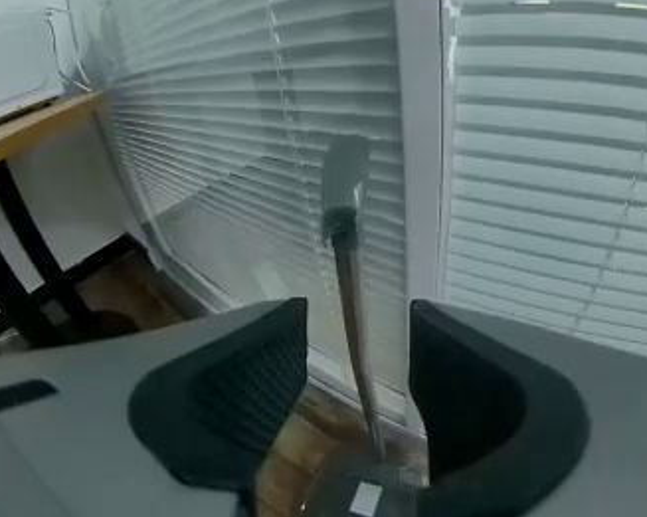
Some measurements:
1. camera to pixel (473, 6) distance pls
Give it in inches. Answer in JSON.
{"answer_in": 5}
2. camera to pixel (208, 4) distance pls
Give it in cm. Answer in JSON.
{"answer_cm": 26}
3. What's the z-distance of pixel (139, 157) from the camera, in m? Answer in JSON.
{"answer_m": 0.73}
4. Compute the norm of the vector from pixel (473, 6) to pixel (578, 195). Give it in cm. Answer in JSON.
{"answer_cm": 15}
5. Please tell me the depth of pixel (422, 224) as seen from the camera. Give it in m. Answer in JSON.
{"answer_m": 0.27}
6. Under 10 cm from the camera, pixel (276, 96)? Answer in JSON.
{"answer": false}
